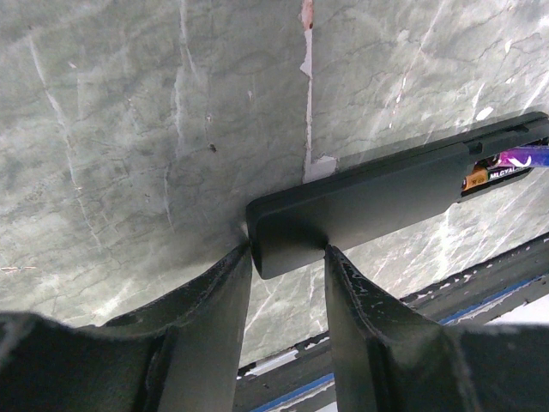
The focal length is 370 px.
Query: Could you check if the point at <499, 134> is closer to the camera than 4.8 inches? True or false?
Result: false
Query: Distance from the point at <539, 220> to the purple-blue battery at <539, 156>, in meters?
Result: About 0.120 meters, straight-line.
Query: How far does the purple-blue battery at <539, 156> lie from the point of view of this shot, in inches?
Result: Approximately 6.4 inches.
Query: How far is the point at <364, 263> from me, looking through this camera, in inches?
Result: 7.7 inches or so.
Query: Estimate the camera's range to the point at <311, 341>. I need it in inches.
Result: 9.1 inches.
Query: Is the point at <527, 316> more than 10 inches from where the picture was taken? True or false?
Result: true
